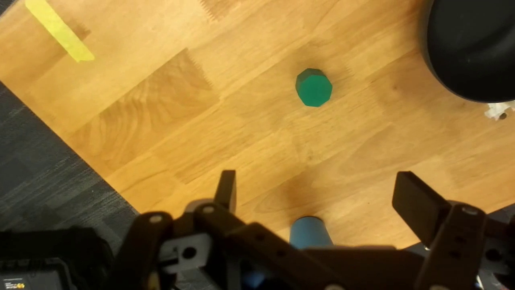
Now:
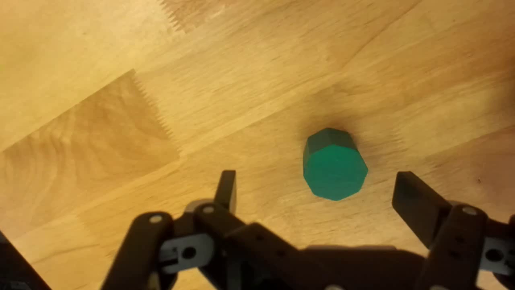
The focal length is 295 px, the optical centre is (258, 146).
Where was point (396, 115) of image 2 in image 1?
[345, 55]
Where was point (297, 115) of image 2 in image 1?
[289, 63]
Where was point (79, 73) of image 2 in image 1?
[150, 54]
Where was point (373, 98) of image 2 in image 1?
[331, 47]
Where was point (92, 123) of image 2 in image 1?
[161, 86]
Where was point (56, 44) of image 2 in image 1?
[134, 38]
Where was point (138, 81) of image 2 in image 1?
[189, 55]
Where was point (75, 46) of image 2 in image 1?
[147, 37]
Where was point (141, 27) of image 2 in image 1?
[189, 21]
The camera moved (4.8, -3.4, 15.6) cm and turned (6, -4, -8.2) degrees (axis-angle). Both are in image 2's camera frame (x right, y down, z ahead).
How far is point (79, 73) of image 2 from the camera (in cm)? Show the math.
In image 1: (150, 54)
Lens distortion: small
With the camera's turn undone = (150, 54) rotated by (-6, 4, 8.2) degrees = (187, 76)
Parallax in x = 187 − 79 = 108 px
Pixels from centre = 187 − 258 = -71 px
Depth = (focal length × move right − pixels from centre × move ahead) / parallax = (295 × 4.8 − (-71) × 15.6) / 108 = (1416 − (-1107.6)) / 108 = 2523.6 / 108 = 23.4 cm
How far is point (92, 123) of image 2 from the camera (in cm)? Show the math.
In image 1: (161, 86)
Lens distortion: small
With the camera's turn undone = (161, 86) rotated by (-6, 4, 8.2) degrees = (192, 107)
Parallax in x = 192 − 92 = 100 px
Pixels from centre = 192 − 258 = -66 px
Depth = (focal length × move right − pixels from centre × move ahead) / parallax = (295 × 4.8 − (-66) × 15.6) / 100 = (1416 − (-1029.6)) / 100 = 2445.6 / 100 = 24.5 cm
